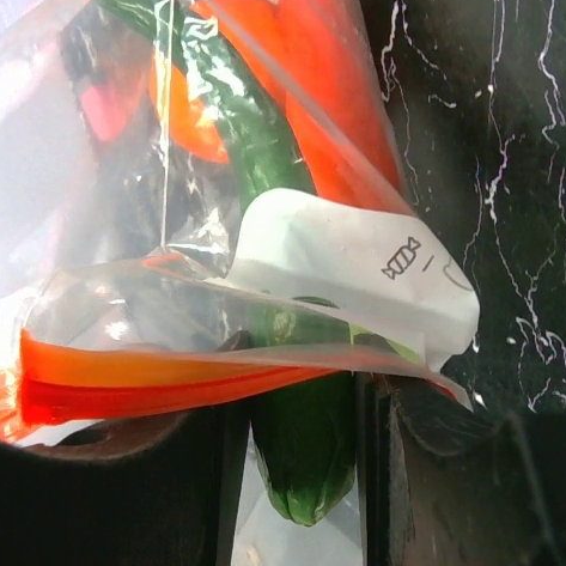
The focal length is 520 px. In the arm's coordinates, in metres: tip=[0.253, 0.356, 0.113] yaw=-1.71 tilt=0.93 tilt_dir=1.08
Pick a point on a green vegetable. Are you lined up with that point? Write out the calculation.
Green vegetable: at (304, 452)
Spot straight below the gripper: (503, 240)
Error right in the picture: about 0.027 m, after correcting for the viewing angle (in raw pixels, the point is left of the landing spot)
Error up in the picture: about -0.005 m
Picture right, in the arm's axes = (cos(yaw), sin(yaw)) = (cos(-1.71), sin(-1.71)) = (-0.139, -0.990)
Picture up, in the arm's axes = (-sin(yaw), cos(yaw)) = (0.990, -0.139)
Move = error right * picture right + error up * picture up = 0.027 * (-0.139, -0.990) + (-0.005) * (0.990, -0.139) = (-0.009, -0.026) m
New position = tip + move = (0.253, 0.356) + (-0.009, -0.026) = (0.244, 0.330) m
Distance to move = sqrt((-0.009)^2 + (-0.026)^2) = 0.028 m
Lined up (within 0.02 m)? 0.028 >= 0.02, so no
